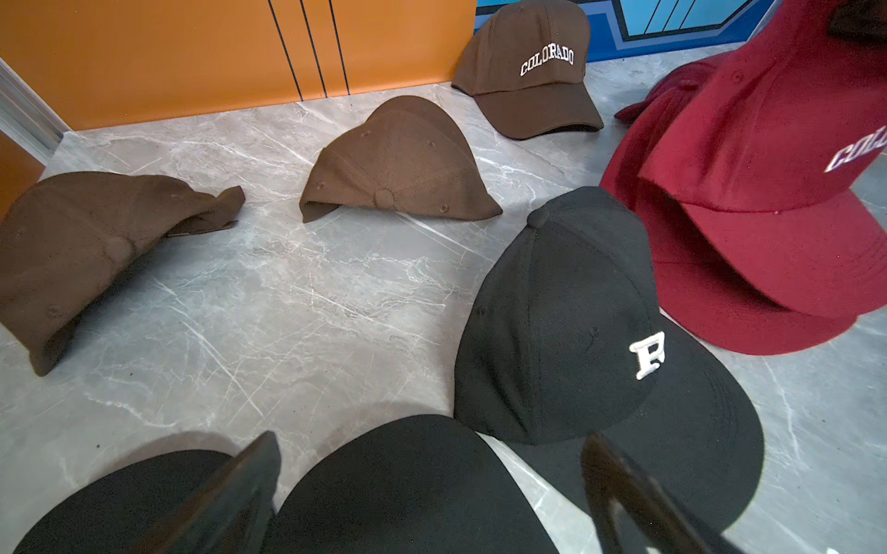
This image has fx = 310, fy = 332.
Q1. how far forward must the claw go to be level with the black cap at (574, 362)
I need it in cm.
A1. Roughly 8.5 centimetres

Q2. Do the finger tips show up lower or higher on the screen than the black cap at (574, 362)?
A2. Lower

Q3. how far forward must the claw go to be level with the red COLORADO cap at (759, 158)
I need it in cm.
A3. Roughly 16.6 centimetres

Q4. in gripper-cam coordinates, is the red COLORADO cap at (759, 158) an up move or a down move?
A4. Up

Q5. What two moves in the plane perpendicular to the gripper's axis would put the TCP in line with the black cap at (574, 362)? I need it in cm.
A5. Right: 8.7 centimetres, down: 4.6 centimetres

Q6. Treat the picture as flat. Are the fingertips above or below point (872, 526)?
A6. Above

